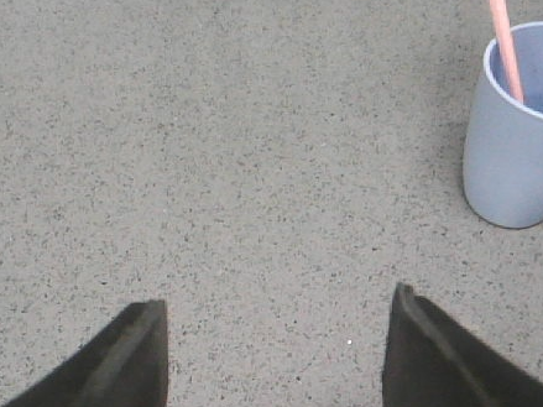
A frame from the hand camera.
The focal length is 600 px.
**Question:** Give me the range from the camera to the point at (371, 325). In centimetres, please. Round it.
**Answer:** 34 cm

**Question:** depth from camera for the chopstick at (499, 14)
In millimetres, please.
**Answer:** 310 mm

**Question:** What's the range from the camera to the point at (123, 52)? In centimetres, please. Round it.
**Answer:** 49 cm

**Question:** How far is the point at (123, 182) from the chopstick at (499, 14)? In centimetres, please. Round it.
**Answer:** 25 cm

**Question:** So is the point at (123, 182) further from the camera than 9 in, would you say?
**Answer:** yes

